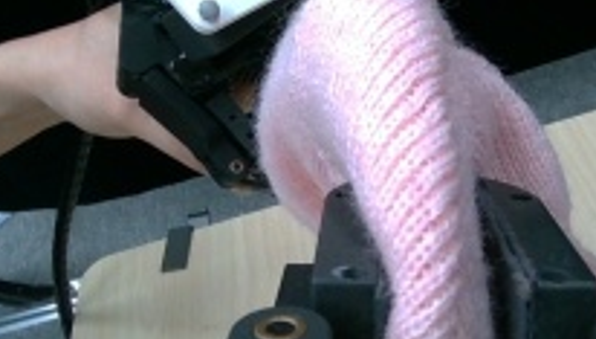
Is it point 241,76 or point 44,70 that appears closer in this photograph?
point 241,76

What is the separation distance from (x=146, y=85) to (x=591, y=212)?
0.338 meters

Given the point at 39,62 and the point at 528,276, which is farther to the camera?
the point at 39,62

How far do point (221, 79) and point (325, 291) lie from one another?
18.0 cm

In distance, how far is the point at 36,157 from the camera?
129.2 cm

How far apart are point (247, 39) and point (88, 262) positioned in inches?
51.40

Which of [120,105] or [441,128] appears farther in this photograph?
[120,105]

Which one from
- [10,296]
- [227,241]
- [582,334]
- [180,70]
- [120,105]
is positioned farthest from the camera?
[10,296]

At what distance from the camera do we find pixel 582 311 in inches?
2.89

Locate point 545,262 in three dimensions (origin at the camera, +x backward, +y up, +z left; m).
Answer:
(-0.079, -0.012, -0.032)

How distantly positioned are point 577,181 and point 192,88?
333mm

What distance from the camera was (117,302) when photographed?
0.509 m

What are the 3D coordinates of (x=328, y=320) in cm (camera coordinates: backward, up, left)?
(-7.9, -1.9, -0.4)

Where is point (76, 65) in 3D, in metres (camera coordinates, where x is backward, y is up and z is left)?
(-0.293, 0.046, 0.098)

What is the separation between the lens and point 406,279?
0.255 feet

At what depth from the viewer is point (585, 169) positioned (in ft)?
1.525

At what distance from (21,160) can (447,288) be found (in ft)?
4.429

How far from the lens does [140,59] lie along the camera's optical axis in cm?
24.2

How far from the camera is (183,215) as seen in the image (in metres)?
1.432

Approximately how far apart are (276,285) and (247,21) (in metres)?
0.285

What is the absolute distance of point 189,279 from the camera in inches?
19.81

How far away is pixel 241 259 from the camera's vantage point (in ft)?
1.651

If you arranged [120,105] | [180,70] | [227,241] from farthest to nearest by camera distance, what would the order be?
[227,241] → [120,105] → [180,70]
